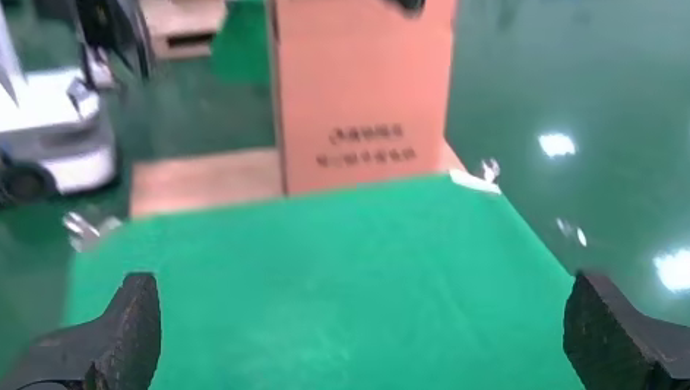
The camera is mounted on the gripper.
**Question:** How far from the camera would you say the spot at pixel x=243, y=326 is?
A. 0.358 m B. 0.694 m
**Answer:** B. 0.694 m

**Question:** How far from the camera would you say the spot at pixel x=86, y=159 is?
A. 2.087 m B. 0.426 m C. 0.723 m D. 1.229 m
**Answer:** A. 2.087 m

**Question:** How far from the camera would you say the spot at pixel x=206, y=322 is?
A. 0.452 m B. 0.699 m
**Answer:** B. 0.699 m

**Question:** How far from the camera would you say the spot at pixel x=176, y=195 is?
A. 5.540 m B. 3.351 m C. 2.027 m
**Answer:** C. 2.027 m

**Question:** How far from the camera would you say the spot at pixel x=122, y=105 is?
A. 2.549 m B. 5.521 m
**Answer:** A. 2.549 m

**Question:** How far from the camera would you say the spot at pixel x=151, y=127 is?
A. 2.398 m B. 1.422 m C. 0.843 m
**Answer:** A. 2.398 m

